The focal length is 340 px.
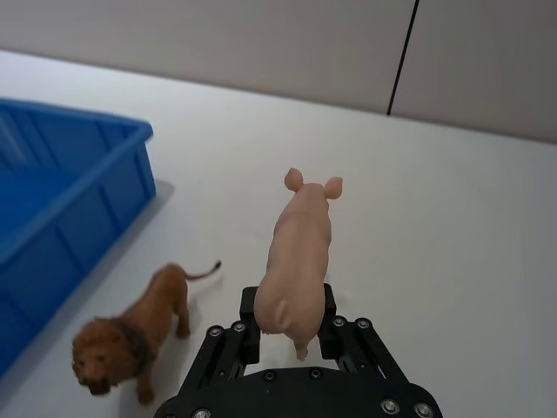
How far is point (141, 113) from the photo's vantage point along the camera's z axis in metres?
0.46

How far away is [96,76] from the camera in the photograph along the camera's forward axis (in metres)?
0.55

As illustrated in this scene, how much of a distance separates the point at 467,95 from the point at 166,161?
38.4 cm

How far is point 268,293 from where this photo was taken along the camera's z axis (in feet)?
0.48

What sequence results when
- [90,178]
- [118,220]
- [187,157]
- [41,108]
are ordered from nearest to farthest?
[90,178] < [118,220] < [41,108] < [187,157]

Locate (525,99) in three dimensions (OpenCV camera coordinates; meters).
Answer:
(0.306, -0.135, 0.418)

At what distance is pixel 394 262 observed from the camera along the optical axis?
0.28 meters

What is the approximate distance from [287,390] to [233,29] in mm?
485

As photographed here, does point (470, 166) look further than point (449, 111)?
No

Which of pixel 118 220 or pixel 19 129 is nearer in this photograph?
pixel 118 220

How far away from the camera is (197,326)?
0.24 metres

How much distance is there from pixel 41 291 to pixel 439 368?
0.26 meters

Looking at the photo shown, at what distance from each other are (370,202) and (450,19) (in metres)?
0.24

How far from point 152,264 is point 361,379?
8.25 inches

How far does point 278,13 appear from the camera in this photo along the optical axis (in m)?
0.45

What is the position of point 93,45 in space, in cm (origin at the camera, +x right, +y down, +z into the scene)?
(-30.3, -27.0, 55.9)

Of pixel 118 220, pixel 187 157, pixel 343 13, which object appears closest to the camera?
pixel 118 220

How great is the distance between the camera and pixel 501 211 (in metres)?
0.34

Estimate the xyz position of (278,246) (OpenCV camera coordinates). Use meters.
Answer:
(0.000, 0.017, 0.160)

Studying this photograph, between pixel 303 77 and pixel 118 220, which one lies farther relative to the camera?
pixel 303 77

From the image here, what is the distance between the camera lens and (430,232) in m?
0.31

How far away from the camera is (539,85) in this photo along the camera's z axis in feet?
1.33

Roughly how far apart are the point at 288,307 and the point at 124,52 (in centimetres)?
56.2
